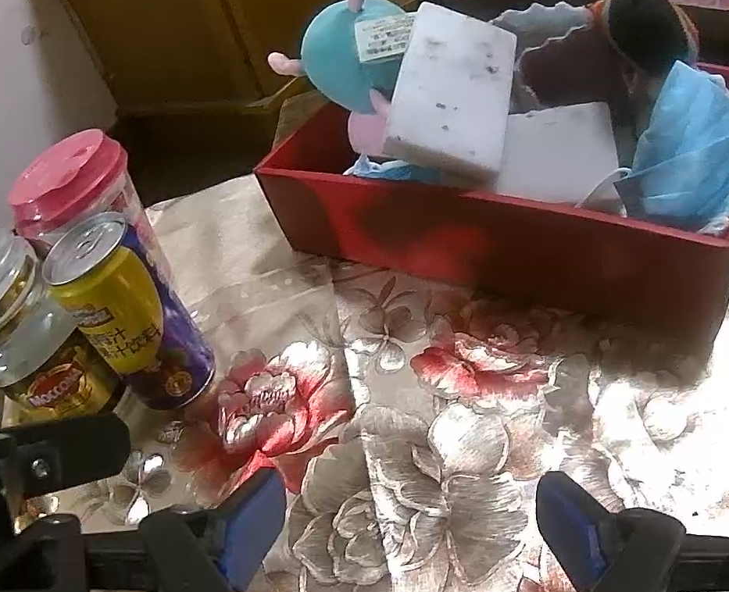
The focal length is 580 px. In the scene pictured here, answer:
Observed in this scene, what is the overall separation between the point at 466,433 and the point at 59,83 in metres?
1.113

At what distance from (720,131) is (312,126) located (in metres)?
0.266

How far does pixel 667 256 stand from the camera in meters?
0.237

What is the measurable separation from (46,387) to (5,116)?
0.906m

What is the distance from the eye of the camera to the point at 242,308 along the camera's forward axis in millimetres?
379

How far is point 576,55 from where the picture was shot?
0.969 ft

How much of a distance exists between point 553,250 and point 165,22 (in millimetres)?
867

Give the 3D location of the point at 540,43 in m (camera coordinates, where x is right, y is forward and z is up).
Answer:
(0.099, 0.307, 0.150)

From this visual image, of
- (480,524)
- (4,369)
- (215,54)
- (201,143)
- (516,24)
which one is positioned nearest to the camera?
(480,524)

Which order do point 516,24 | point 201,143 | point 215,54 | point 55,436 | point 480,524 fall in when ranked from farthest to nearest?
1. point 201,143
2. point 215,54
3. point 516,24
4. point 480,524
5. point 55,436

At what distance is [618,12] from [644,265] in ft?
0.441

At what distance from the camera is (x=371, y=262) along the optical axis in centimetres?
36.9

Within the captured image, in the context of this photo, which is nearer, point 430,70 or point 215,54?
point 430,70

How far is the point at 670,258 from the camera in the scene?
0.236m

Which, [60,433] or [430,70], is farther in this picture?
[430,70]

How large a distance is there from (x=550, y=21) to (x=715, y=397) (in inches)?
8.86

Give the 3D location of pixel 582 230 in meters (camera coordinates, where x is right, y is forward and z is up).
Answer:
(0.100, 0.256, 0.032)

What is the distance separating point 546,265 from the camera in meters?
0.287

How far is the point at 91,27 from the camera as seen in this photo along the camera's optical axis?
3.201 ft

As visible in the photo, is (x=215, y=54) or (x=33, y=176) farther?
(x=215, y=54)

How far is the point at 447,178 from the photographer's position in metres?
0.294

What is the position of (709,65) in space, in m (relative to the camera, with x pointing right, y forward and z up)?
(0.221, 0.312, 0.157)

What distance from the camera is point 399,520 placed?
0.251 metres
